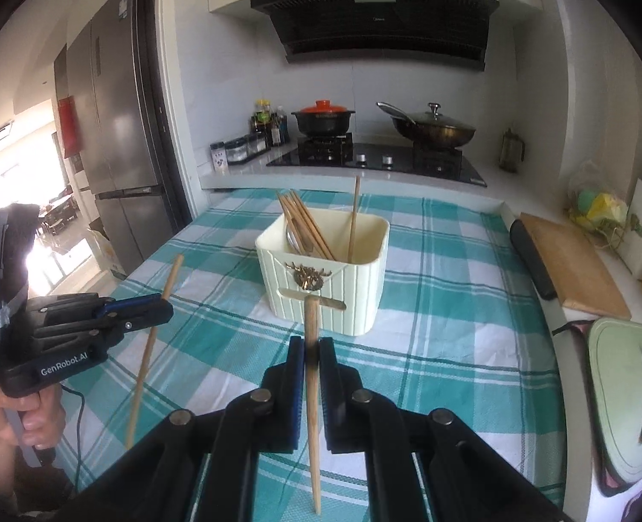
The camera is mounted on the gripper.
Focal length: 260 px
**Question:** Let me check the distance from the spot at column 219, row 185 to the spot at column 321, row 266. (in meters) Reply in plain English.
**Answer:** Going straight from the spot at column 219, row 185 to the spot at column 321, row 266 covers 0.750 m.

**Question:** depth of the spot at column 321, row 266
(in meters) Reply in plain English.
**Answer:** The spot at column 321, row 266 lies at roughly 0.300 m from the camera.

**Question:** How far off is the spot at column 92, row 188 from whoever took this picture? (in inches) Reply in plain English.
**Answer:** Seen from the camera, the spot at column 92, row 188 lies at a depth of 43.8 in.

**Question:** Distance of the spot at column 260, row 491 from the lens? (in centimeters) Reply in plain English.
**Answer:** From where the picture was taken, the spot at column 260, row 491 is about 18.6 cm away.

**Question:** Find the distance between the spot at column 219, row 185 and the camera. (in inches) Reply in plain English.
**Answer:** Seen from the camera, the spot at column 219, row 185 lies at a depth of 34.9 in.

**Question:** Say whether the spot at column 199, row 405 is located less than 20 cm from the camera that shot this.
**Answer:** No.

